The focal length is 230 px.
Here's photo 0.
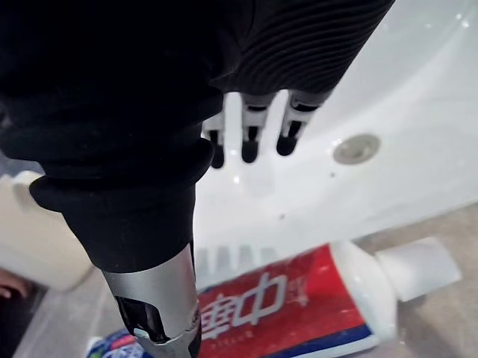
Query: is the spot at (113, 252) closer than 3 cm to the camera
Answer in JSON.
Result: {"answer": false}
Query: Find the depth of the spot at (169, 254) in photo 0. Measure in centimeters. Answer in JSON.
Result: {"answer_cm": 7.8}
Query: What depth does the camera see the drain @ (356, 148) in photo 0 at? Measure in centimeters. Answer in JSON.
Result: {"answer_cm": 33.6}
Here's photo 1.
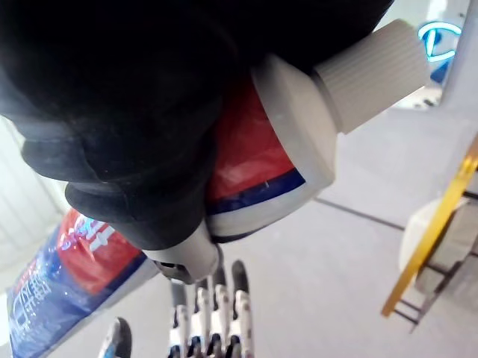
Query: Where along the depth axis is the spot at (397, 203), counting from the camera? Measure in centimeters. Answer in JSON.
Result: {"answer_cm": 43.5}
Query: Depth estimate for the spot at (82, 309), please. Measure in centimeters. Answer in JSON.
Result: {"answer_cm": 11.4}
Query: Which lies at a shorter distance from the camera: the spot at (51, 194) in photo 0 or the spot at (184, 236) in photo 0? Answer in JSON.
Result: {"answer": "spot at (51, 194) in photo 0"}
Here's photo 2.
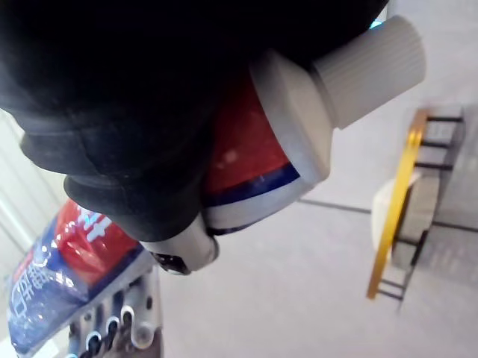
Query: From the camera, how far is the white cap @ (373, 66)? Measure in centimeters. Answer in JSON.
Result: {"answer_cm": 6.8}
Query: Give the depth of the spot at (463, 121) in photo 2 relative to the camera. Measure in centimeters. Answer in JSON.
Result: {"answer_cm": 31.7}
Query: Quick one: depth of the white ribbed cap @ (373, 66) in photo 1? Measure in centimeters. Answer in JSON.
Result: {"answer_cm": 6.9}
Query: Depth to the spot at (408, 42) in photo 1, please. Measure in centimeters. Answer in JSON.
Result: {"answer_cm": 7.0}
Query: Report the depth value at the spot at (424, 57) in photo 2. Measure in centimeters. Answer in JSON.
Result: {"answer_cm": 6.8}
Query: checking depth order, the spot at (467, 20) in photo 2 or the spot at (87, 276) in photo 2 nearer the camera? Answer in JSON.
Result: {"answer": "spot at (87, 276) in photo 2"}
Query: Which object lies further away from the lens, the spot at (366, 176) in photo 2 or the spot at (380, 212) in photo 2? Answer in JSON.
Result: {"answer": "spot at (366, 176) in photo 2"}
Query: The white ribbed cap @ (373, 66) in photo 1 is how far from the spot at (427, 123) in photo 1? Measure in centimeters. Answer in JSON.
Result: {"answer_cm": 39.0}
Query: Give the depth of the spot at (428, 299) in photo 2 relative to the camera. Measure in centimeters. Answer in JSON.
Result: {"answer_cm": 47.7}
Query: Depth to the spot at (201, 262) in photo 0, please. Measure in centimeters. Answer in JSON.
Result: {"answer_cm": 27.1}
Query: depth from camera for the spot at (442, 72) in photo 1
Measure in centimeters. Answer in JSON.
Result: {"answer_cm": 31.5}
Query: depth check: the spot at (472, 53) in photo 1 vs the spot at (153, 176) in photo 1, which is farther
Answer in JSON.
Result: {"answer": "spot at (472, 53) in photo 1"}
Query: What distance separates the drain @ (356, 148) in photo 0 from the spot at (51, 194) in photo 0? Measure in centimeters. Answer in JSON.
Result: {"answer_cm": 36.6}
